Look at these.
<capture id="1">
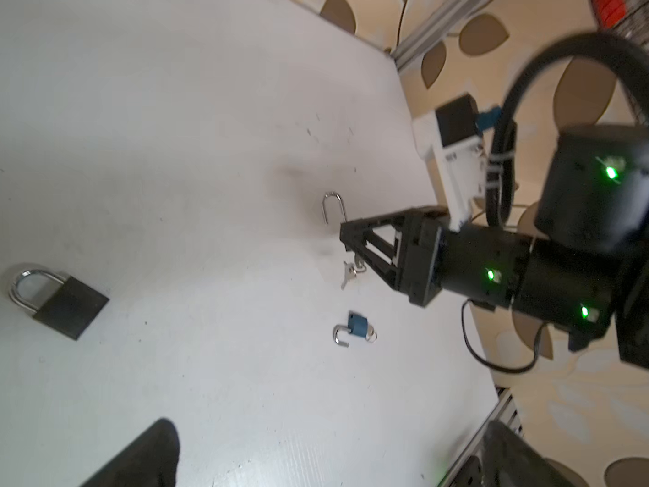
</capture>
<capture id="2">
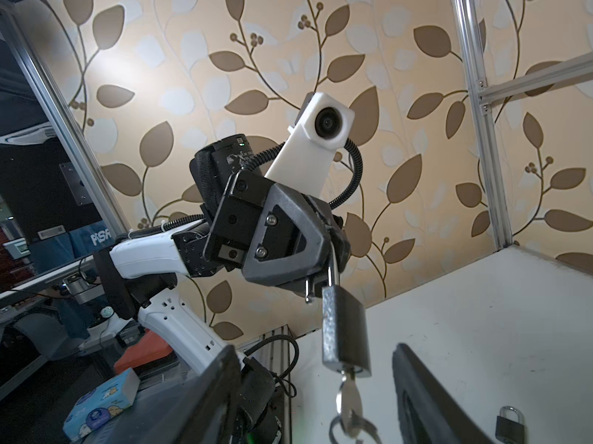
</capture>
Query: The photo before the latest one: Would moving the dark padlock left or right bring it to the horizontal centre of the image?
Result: right
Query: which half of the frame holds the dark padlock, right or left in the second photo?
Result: right
